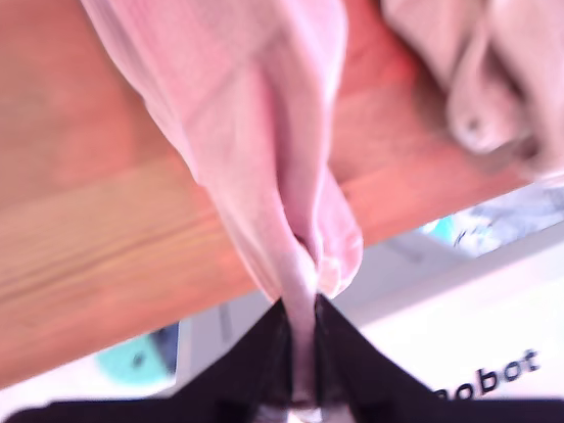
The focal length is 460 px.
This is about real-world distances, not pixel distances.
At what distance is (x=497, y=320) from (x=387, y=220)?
8.1 centimetres

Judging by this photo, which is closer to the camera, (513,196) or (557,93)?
(557,93)

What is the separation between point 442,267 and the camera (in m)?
0.239

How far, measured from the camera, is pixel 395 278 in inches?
9.26

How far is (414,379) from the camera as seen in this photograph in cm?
8.6

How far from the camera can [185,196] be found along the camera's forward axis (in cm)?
19.6

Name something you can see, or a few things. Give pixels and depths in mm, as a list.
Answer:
- rose-pink sock [261, 111]: 168 mm

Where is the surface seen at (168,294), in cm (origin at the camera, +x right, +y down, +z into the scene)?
(-5.3, 3.9, 21.5)

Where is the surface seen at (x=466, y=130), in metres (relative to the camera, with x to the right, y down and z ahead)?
(0.080, -0.035, 0.201)

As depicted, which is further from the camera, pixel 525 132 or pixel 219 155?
pixel 525 132

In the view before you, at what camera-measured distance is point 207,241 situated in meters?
0.207

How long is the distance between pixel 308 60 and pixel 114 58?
0.070 meters

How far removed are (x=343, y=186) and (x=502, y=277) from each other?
10.2 centimetres

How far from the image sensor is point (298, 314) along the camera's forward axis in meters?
0.113

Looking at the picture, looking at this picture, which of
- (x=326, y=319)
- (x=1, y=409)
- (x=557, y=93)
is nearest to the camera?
(x=326, y=319)

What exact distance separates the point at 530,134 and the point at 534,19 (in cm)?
4.7

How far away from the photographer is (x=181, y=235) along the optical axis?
20.3 centimetres

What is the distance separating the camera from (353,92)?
0.191 meters
